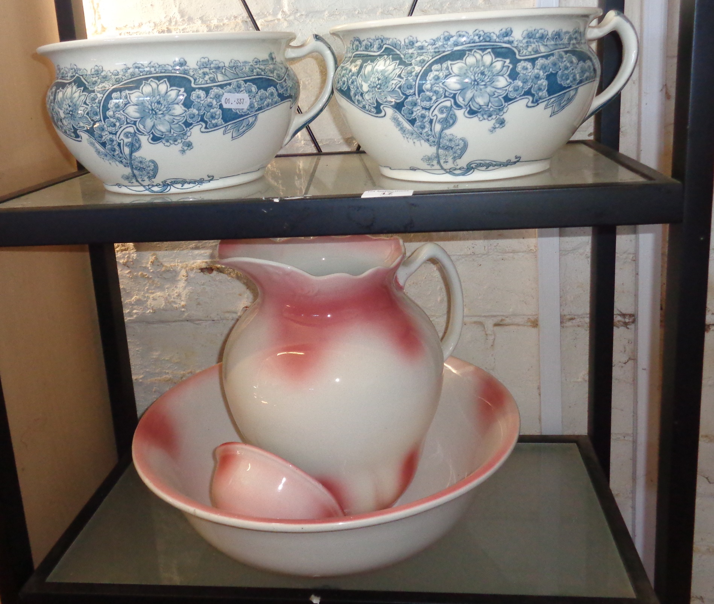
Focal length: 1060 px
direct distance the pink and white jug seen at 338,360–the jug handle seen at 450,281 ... 18.6 centimetres
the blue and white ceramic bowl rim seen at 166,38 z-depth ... 90.6 centimetres
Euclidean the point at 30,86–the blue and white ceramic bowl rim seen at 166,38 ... 36.9 centimetres
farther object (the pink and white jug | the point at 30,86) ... the point at 30,86
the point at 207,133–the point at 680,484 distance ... 53.8 centimetres
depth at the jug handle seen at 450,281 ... 114.3 centimetres
